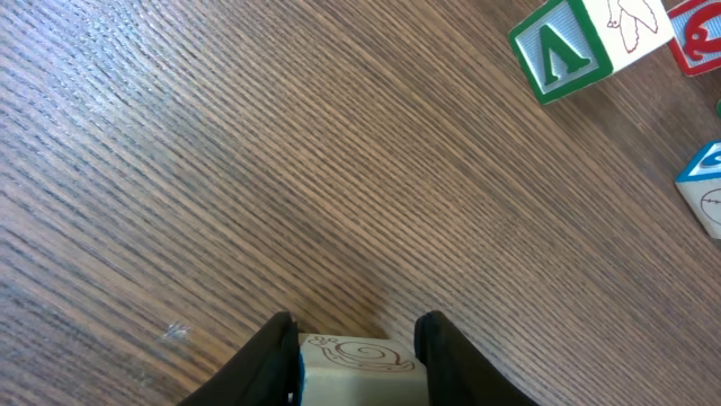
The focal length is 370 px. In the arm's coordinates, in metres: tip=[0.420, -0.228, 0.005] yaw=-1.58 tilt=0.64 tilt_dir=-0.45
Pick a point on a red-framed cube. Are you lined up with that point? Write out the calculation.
Red-framed cube: at (697, 33)
Going straight down, the gripper lands at: (358, 333)
Gap right in the image ≈ 0.143 m
Gap up in the image ≈ 0.109 m
Image right, in the arm's axes = (cos(yaw), sin(yaw)) = (cos(-1.58), sin(-1.58)) = (-0.009, -1.000)
Image up, in the arm's axes = (-sin(yaw), cos(yaw)) = (1.000, -0.009)
Move = gap right × image right + gap up × image up = 0.143 × (-0.009, -1.000) + 0.109 × (1.000, -0.009) = (0.108, -0.144) m
Target = tip + move = (0.420, -0.228) + (0.108, -0.144) = (0.528, -0.372) m
Distance to move = √(0.108² + (-0.144)²) = 0.180 m
Lined up (within 0.02 m)? 0.180 ≥ 0.02, so no
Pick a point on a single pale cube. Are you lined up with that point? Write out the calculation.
Single pale cube: at (361, 363)
Going straight down, the gripper lands at: (358, 333)
Gap right in the image ≈ -0.003 m
Gap up in the image ≈ -0.004 m
Image right, in the arm's axes = (cos(yaw), sin(yaw)) = (cos(-1.58), sin(-1.58)) = (-0.009, -1.000)
Image up, in the arm's axes = (-sin(yaw), cos(yaw)) = (1.000, -0.009)
Move = gap right × image right + gap up × image up = -0.003 × (-0.009, -1.000) + (-0.004) × (1.000, -0.009) = (-0.004, 0.003) m
Target = tip + move = (0.420, -0.228) + (-0.004, 0.003) = (0.416, -0.225) m
Distance to move = √((-0.004)² + 0.003²) = 0.005 m
Lined up (within 0.02 m)? 0.005 < 0.02, so yes
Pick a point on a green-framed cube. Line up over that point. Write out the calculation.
Green-framed cube: at (560, 51)
Going straight down, the gripper lands at: (358, 333)
Gap right in the image ≈ 0.066 m
Gap up in the image ≈ 0.086 m
Image right, in the arm's axes = (cos(yaw), sin(yaw)) = (cos(-1.58), sin(-1.58)) = (-0.009, -1.000)
Image up, in the arm's axes = (-sin(yaw), cos(yaw)) = (1.000, -0.009)
Move = gap right × image right + gap up × image up = 0.066 × (-0.009, -1.000) + 0.086 × (1.000, -0.009) = (0.085, -0.067) m
Target = tip + move = (0.420, -0.228) + (0.085, -0.067) = (0.505, -0.295) m
Distance to move = √(0.085² + (-0.067)²) = 0.108 m
Lined up before the move (within 0.02 m)? 0.108 ≥ 0.02, so no
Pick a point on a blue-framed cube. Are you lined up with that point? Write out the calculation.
Blue-framed cube: at (703, 185)
Going straight down, the gripper lands at: (358, 333)
Gap right in the image ≈ 0.140 m
Gap up in the image ≈ 0.046 m
Image right, in the arm's axes = (cos(yaw), sin(yaw)) = (cos(-1.58), sin(-1.58)) = (-0.009, -1.000)
Image up, in the arm's axes = (-sin(yaw), cos(yaw)) = (1.000, -0.009)
Move = gap right × image right + gap up × image up = 0.140 × (-0.009, -1.000) + 0.046 × (1.000, -0.009) = (0.045, -0.140) m
Target = tip + move = (0.420, -0.228) + (0.045, -0.140) = (0.465, -0.368) m
Distance to move = √(0.045² + (-0.140)²) = 0.147 m
Lined up (within 0.02 m)? 0.147 ≥ 0.02, so no
